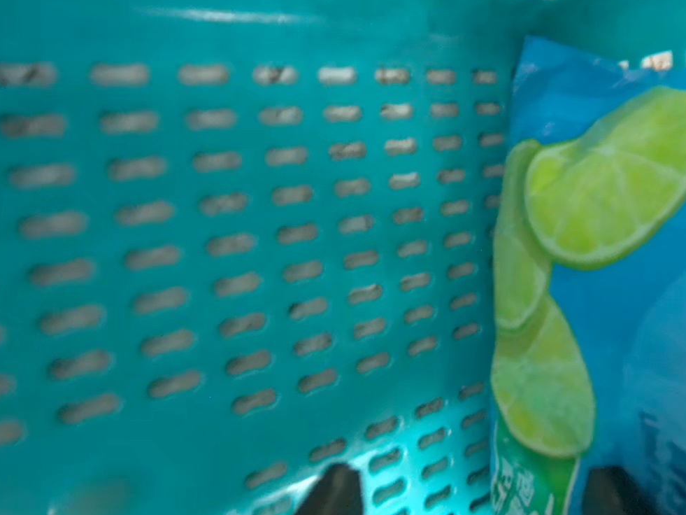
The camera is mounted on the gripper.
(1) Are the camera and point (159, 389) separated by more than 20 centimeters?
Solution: no
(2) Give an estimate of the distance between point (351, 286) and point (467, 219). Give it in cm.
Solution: about 3.9 centimeters
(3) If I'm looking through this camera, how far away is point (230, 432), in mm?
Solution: about 124 millimeters
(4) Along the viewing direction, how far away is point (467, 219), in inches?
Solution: about 5.4 inches
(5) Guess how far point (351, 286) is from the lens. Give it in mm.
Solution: about 128 millimeters
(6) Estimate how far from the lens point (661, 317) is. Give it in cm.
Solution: about 6.8 centimeters
